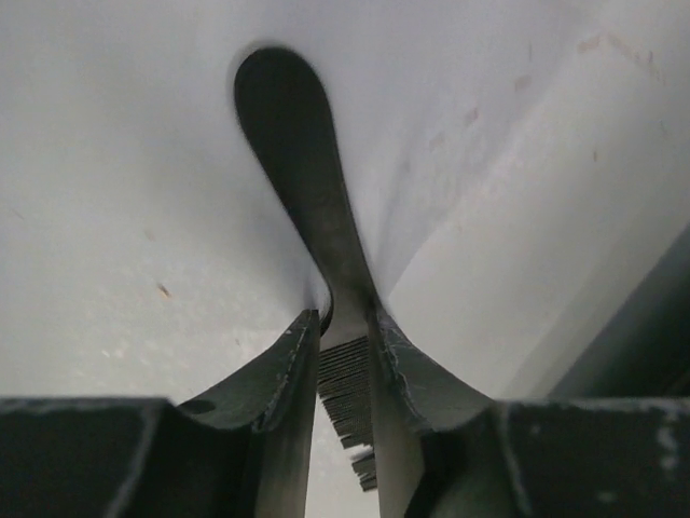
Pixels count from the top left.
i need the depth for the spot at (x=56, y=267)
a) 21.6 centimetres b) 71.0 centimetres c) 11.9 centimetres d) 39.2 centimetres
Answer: c
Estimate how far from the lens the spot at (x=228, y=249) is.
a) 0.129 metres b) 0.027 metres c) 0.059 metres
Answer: a
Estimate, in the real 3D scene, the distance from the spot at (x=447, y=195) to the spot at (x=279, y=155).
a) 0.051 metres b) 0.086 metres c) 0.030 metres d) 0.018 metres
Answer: a
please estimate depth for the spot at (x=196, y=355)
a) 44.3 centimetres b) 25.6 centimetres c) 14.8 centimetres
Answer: c
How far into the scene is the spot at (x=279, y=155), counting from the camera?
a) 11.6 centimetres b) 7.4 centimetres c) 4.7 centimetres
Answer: a
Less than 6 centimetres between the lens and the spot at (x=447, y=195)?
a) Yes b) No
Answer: b
